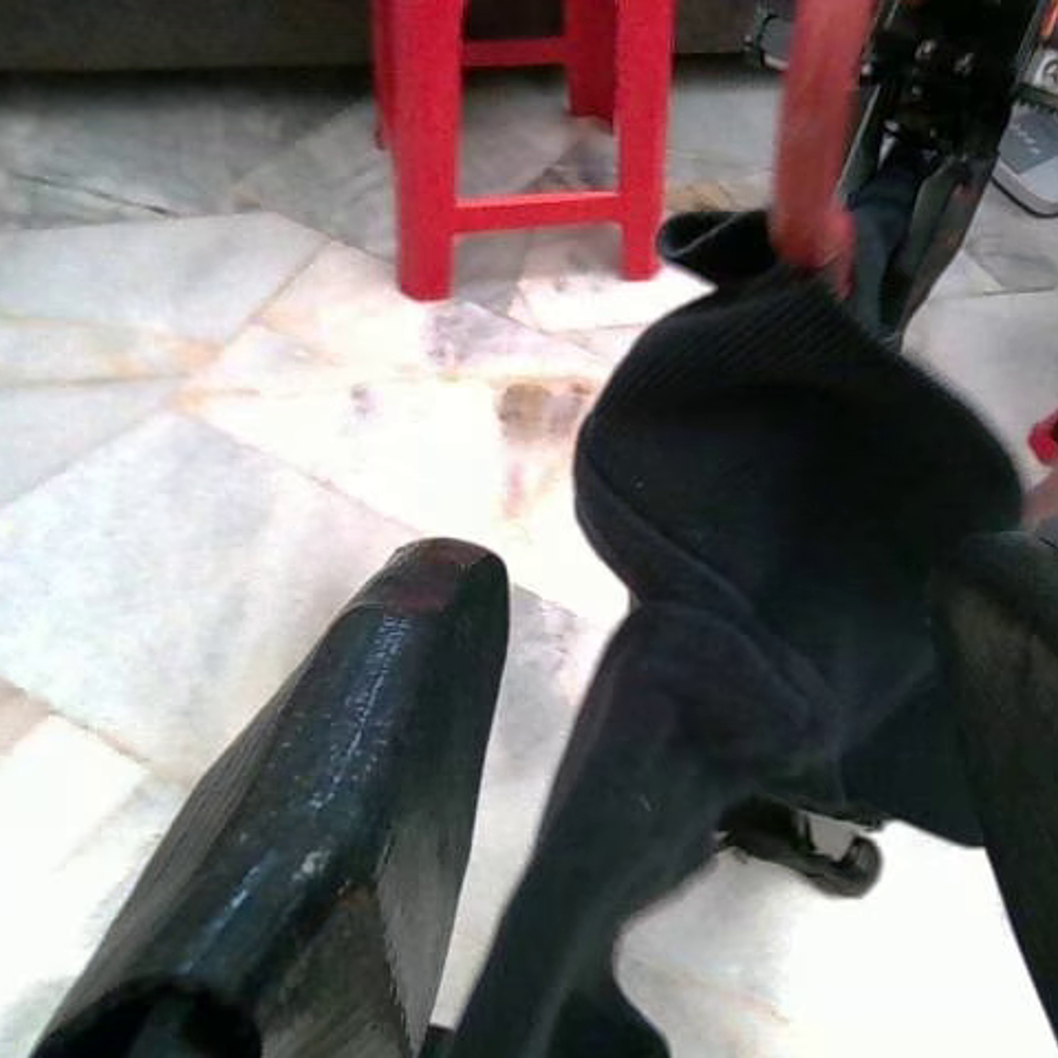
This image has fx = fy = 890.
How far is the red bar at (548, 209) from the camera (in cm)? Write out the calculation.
Actual span: about 20.6 cm
Edges: (456, 216), (623, 204)
Span in pixels = sqrt((623 - 456)^2 + (216 - 204)^2) = 167 px
Distance = focal length * actual span / span in pixels = 890 * 20.6 / 167 = 109.8 cm
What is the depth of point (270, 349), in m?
1.005
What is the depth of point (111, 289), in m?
1.006
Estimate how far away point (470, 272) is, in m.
1.132
